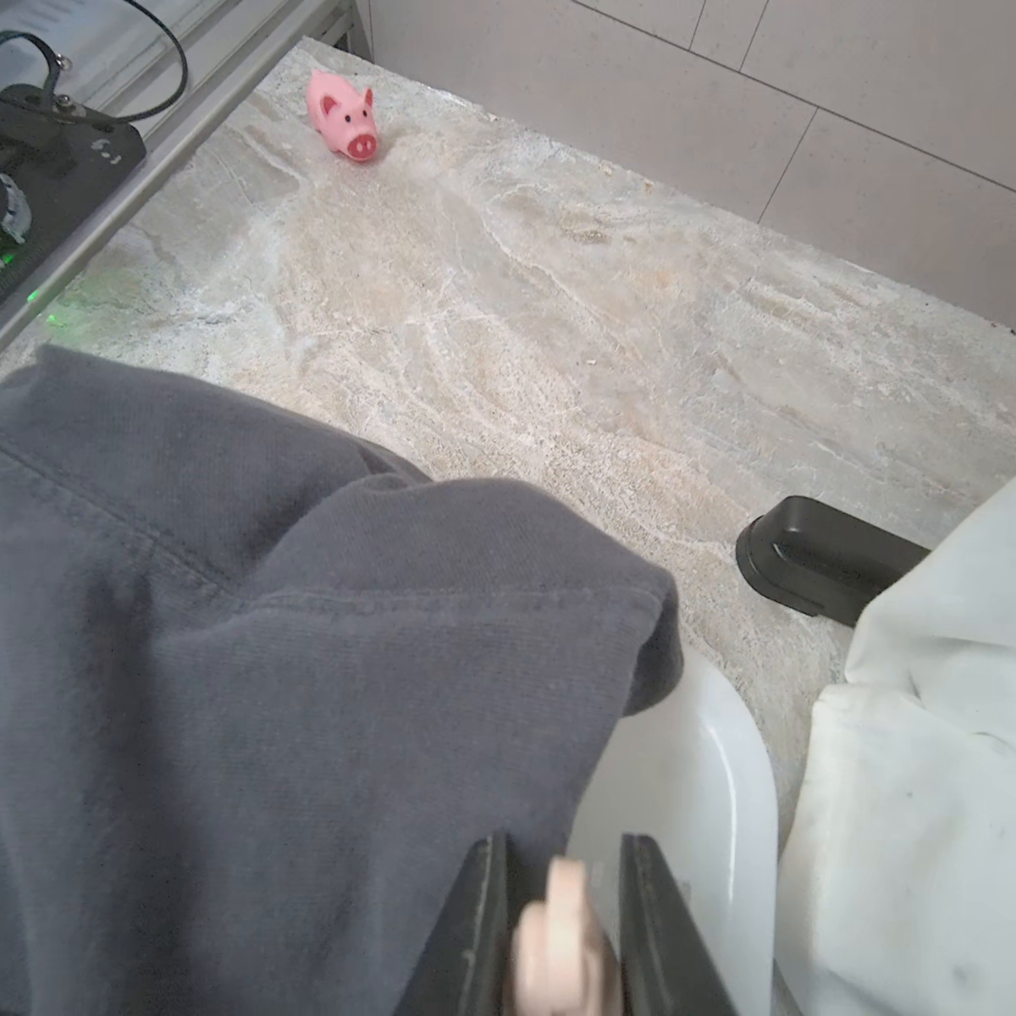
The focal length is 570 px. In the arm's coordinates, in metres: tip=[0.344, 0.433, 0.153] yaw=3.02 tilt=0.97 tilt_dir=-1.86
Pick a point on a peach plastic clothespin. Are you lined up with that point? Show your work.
Peach plastic clothespin: at (565, 941)
Spot straight below the gripper: (565, 864)
Gap right in the image ≈ -0.006 m
Gap up in the image ≈ -0.008 m
Image right, in the arm's axes = (cos(yaw), sin(yaw)) = (cos(3.02), sin(3.02)) = (-0.993, 0.121)
Image up, in the arm's axes = (-sin(yaw), cos(yaw)) = (-0.121, -0.993)
Move = gap right × image right + gap up × image up = -0.006 × (-0.993, 0.121) + (-0.008) × (-0.121, -0.993) = (0.007, 0.007) m
New position = tip + move = (0.344, 0.433) + (0.007, 0.007) = (0.351, 0.440) m
Distance to move = √(0.007² + 0.007²) = 0.010 m
Lined up (within 0.02 m)? 0.010 < 0.02, so yes
